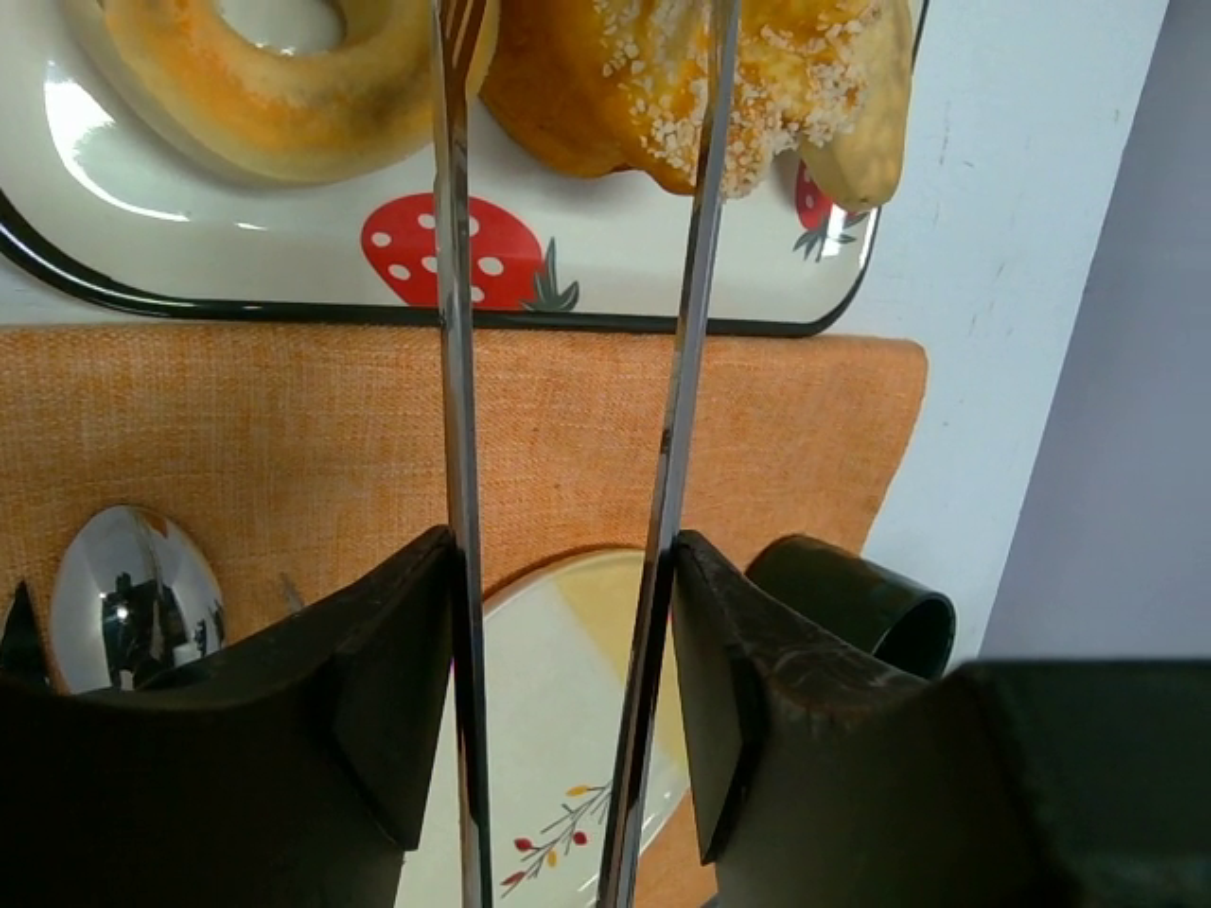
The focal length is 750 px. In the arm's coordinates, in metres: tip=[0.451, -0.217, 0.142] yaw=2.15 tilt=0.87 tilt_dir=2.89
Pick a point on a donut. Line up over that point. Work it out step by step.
Donut: at (275, 76)
Spot straight below the gripper: (341, 425)
Error right in the image ~ -0.018 m
Error up in the image ~ 0.092 m
Image right, in the arm's axes = (cos(yaw), sin(yaw)) = (cos(2.15), sin(2.15)) = (-0.547, 0.837)
Image up, in the arm's axes = (-sin(yaw), cos(yaw)) = (-0.837, -0.547)
Move = error right * image right + error up * image up = -0.018 * (-0.547, 0.837) + 0.092 * (-0.837, -0.547) = (-0.067, -0.065) m
New position = tip + move = (0.451, -0.217) + (-0.067, -0.065) = (0.384, -0.282) m
Distance to move = sqrt((-0.067)**2 + (-0.065)**2) = 0.093 m
Lined up to begin with (within 0.02 m)? 0.093 >= 0.02, so no
